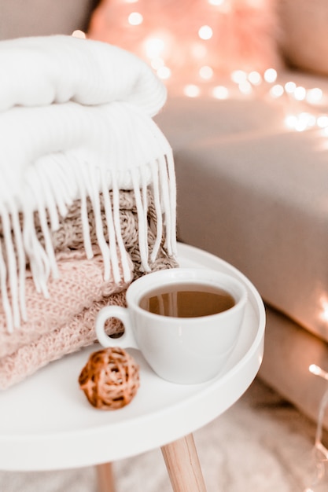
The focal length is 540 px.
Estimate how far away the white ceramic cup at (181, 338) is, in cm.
40.7
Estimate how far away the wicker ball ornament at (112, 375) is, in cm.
38.2
